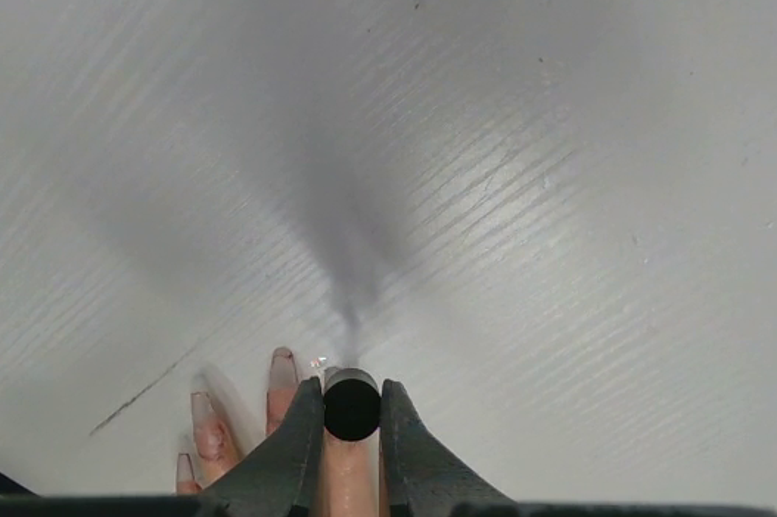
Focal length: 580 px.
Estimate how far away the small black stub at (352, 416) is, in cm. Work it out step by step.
Physical size ~ 1.6 cm
Edges: (352, 379), (352, 441)
Size in pixels = 441 - 379 = 62 px
Depth = focal length * physical size / size in pixels = 580 * 1.6 / 62 = 15.0 cm
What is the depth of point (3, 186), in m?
0.16
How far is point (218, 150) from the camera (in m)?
0.15
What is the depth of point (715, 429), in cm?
19.9
